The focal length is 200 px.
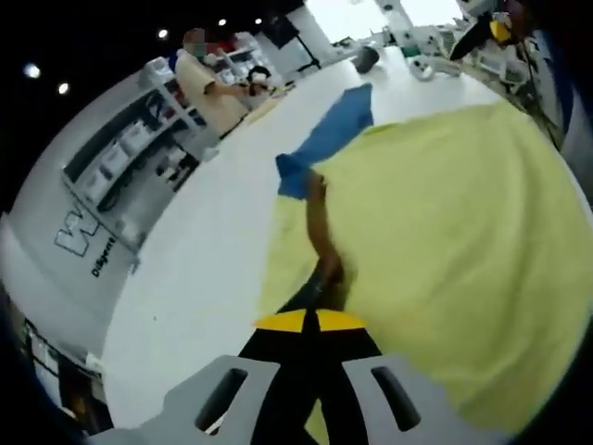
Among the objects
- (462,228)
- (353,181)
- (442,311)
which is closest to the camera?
(442,311)

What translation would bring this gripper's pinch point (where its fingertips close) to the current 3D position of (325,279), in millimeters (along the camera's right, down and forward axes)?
(20, -10, 12)

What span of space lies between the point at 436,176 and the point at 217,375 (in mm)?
204

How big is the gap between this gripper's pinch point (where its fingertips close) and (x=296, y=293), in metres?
0.017

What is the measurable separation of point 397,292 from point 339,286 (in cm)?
4.3

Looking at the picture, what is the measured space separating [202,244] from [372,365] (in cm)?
31.9

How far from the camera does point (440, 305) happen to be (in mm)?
88

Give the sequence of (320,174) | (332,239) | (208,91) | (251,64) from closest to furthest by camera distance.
(332,239)
(320,174)
(208,91)
(251,64)

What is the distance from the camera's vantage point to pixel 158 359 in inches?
7.14

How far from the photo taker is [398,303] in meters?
0.104

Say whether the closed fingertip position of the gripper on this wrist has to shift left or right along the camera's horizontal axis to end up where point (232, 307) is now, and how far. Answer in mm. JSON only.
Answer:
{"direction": "left", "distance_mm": 68}

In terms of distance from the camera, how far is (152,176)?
1328 millimetres

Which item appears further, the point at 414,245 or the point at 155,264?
the point at 155,264

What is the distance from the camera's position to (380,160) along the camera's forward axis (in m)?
0.199

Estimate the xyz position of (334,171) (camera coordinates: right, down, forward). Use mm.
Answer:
(40, -62, 231)

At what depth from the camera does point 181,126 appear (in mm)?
2341

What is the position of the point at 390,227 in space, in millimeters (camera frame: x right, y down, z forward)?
(70, 4, 143)

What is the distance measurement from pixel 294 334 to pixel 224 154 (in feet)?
2.474

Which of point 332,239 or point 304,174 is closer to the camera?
point 332,239

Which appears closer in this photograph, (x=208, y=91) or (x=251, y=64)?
(x=208, y=91)

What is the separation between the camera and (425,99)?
9.49 inches

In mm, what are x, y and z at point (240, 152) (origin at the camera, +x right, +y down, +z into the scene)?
(-187, -217, 565)

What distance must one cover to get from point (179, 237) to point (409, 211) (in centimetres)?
45.6

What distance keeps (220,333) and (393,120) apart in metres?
0.354

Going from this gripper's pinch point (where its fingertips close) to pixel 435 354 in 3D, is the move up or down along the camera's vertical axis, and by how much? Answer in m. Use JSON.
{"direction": "down", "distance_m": 0.023}

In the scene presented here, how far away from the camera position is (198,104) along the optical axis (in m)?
1.016

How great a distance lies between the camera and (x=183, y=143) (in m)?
2.394
